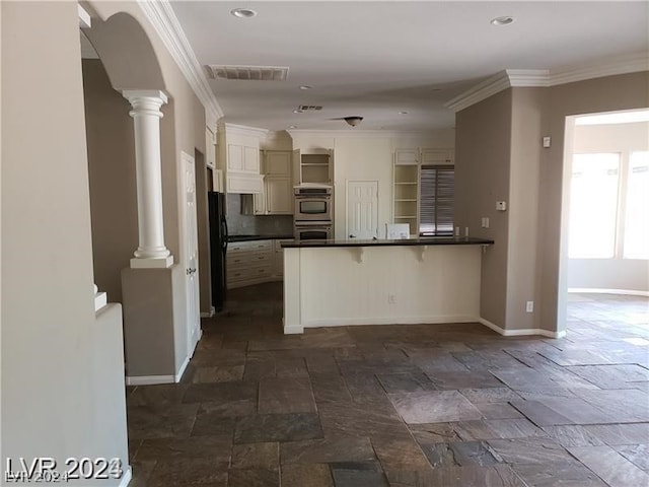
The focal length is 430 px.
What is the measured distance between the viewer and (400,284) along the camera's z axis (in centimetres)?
534

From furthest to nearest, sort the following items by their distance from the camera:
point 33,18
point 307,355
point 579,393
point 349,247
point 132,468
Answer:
point 349,247 → point 307,355 → point 579,393 → point 132,468 → point 33,18

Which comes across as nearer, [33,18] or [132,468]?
[33,18]

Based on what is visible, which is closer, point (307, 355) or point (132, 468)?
point (132, 468)

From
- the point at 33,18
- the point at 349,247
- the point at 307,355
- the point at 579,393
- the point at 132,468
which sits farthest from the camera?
the point at 349,247

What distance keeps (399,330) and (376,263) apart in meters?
0.84

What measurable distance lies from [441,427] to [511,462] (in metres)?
0.49

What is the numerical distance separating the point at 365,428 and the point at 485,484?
2.66ft

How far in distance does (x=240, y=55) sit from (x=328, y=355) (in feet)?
9.60

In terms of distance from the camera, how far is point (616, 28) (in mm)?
3414

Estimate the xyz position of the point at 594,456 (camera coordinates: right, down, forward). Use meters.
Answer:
(1.58, 1.24, 2.53)

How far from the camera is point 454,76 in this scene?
15.3 ft

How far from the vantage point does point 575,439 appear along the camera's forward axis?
2705mm

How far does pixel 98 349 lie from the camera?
1.92 meters

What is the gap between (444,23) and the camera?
3.24 meters

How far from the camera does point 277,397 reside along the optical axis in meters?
3.30

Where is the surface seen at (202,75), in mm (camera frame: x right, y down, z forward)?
(-1265, -1738, 4477)

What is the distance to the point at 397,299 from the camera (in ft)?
17.5

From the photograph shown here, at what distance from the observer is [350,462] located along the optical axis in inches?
97.3

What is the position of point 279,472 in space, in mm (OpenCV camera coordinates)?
(-248, 1259, 2381)

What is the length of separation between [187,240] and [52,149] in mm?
2713

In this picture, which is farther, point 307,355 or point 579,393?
point 307,355

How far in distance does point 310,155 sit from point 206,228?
138 inches
